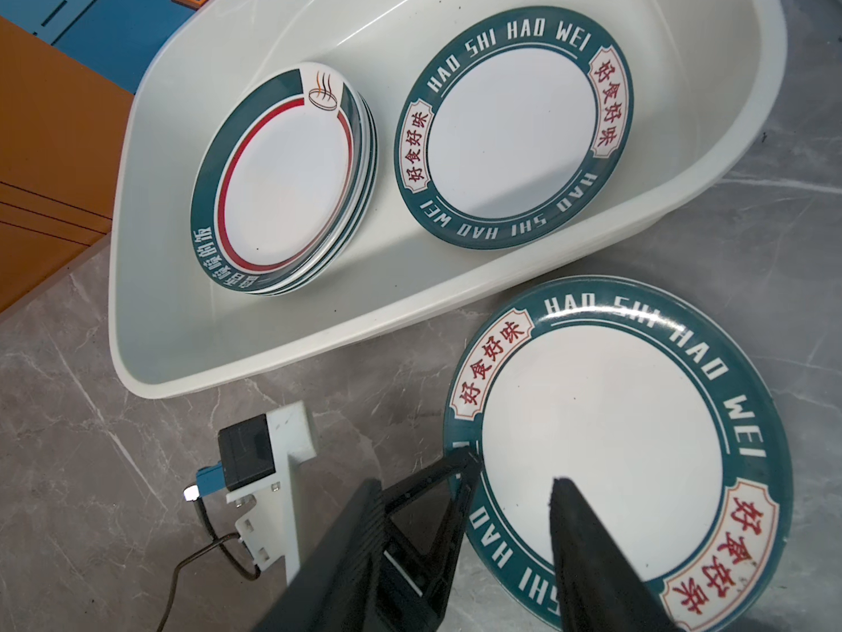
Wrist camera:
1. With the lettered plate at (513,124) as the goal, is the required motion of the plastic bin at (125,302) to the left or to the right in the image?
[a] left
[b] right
b
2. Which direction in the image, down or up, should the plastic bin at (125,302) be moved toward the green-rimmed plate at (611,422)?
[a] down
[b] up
a
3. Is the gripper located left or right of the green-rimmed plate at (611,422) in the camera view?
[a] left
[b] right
a
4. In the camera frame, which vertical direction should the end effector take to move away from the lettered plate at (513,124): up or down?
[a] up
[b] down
b
